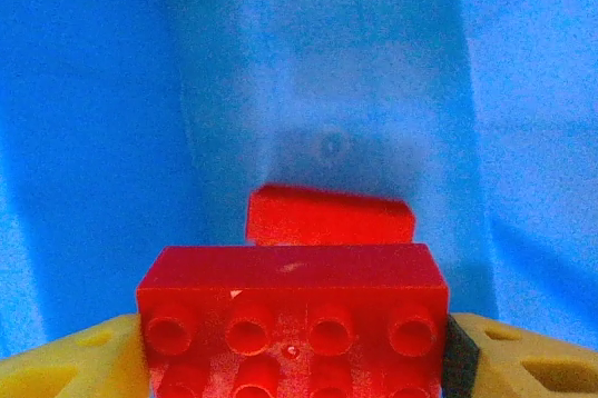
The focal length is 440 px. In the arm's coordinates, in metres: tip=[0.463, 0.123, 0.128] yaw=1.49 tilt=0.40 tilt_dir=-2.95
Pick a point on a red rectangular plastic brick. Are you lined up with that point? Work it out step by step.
Red rectangular plastic brick: at (293, 335)
Going straight down, the gripper lands at: (298, 340)
Offset right in the image ~ 0.000 m
Offset up in the image ~ 0.004 m
Image right, in the arm's axes = (cos(yaw), sin(yaw)) = (cos(1.49), sin(1.49)) = (0.081, 0.997)
Image up, in the arm's axes = (-sin(yaw), cos(yaw)) = (-0.997, 0.081)
Move = offset right * image right + offset up * image up = 0.000 * (0.081, 0.997) + 0.004 * (-0.997, 0.081) = (-0.004, 0.000) m
New position = tip + move = (0.463, 0.123) + (-0.004, 0.000) = (0.459, 0.123) m
Distance to move = sqrt((-0.004)**2 + 0.000**2) = 0.004 m
Lined up (within 0.02 m)? 0.004 < 0.02, so yes
